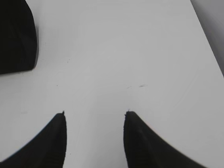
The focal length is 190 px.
The bag at column 4, row 37: lateral and vertical shift needed to align the TCP? [m] No need to be exact. -> 0.16 m to the left; 0.01 m up
If we only count the gripper's forward direction, how far is the bag at column 4, row 37 from the fingertips? [m] No need to be exact. -> 0.26 m
